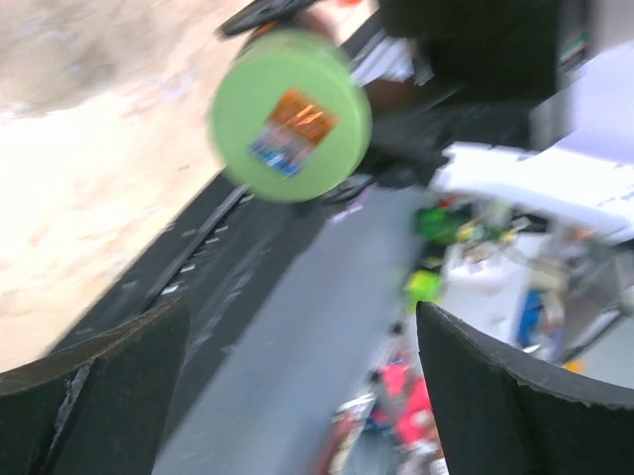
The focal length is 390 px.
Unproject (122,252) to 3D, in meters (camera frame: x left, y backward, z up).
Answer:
(0.148, -0.283, -0.009)

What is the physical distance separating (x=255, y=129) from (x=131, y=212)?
0.662 feet

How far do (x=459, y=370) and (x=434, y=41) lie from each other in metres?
0.146

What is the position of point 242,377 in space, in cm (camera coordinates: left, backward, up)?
(8.8, -41.9, -14.9)

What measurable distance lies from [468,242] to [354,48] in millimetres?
432

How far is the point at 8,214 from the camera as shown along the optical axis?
219 mm

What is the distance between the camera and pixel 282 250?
43.9 centimetres

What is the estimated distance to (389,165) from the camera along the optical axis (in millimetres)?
398

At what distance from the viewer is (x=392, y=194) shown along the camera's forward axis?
26.42 inches

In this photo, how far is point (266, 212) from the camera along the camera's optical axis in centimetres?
40.4

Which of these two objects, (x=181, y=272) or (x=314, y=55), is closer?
(x=314, y=55)

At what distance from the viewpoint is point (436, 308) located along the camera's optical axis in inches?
4.92

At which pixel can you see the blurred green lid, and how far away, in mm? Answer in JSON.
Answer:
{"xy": [289, 113], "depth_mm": 119}

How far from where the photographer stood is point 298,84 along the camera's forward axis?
0.114 meters

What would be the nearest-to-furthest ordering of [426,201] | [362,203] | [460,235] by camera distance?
[362,203], [460,235], [426,201]

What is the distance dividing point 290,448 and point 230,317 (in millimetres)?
267

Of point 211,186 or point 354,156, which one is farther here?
point 211,186

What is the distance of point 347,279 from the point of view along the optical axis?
58.8 cm
